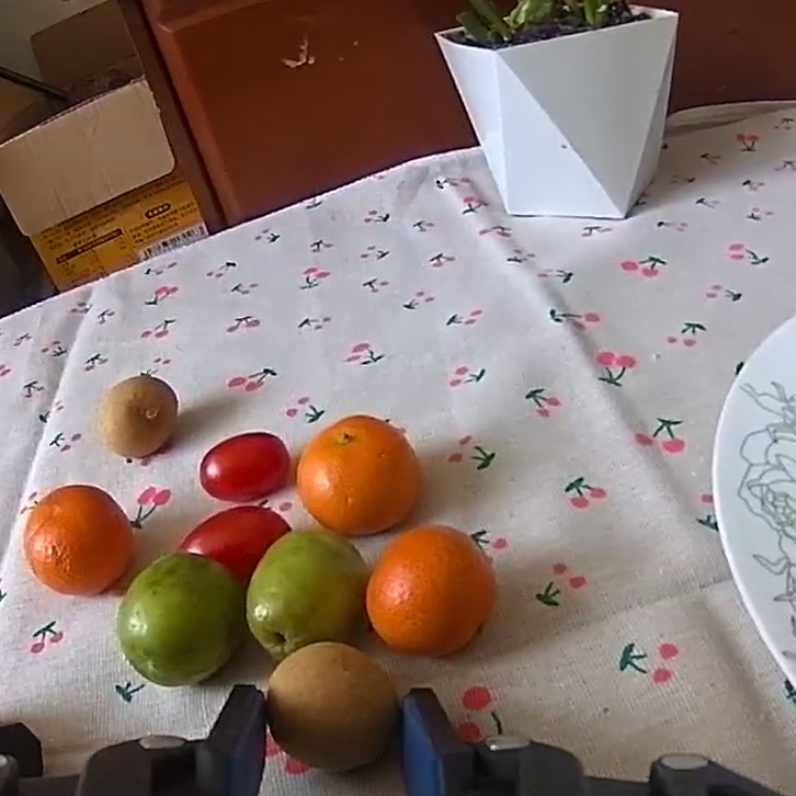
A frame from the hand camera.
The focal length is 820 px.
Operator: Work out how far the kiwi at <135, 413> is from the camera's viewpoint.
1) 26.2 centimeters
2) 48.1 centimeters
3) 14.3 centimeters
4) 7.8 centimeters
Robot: 1)
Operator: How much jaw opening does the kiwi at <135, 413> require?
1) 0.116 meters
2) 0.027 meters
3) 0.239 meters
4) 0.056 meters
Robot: 2)
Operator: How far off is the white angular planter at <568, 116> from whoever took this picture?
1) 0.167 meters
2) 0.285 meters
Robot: 2)
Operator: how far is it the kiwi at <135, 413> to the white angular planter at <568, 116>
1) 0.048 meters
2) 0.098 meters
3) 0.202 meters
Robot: 3)
